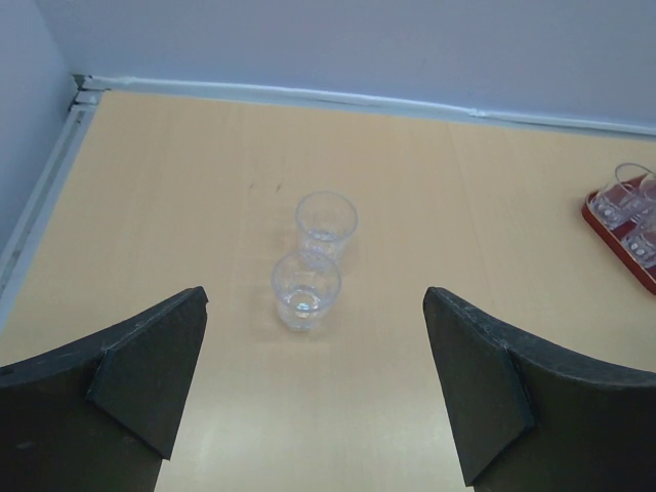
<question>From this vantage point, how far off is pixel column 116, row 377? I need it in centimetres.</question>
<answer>8.9 centimetres, roughly.</answer>
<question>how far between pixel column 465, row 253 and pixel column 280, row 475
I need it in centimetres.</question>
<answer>It's about 31.6 centimetres.</answer>
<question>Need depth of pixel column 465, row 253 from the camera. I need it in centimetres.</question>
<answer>Depth: 48.6 centimetres.</answer>
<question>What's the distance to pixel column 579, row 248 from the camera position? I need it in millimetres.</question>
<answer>Maybe 514 millimetres.</answer>
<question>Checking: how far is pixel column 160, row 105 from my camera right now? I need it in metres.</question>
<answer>The depth is 0.551 metres.</answer>
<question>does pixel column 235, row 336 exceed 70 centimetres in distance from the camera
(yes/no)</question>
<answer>No.</answer>
